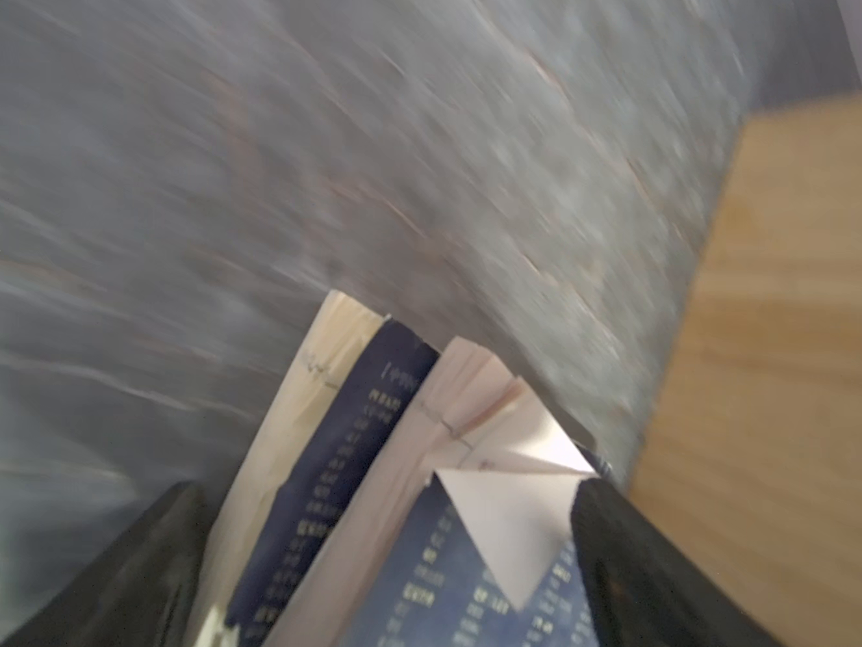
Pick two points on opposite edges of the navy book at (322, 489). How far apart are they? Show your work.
True size ≈ 1.3 cm
Opposite edges: (291, 471), (347, 505)
Size in pixels = √((347 − 291)² + (505 − 471)²) = 66 px
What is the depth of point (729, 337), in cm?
18.0
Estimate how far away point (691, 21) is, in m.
0.188
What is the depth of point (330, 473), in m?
0.092
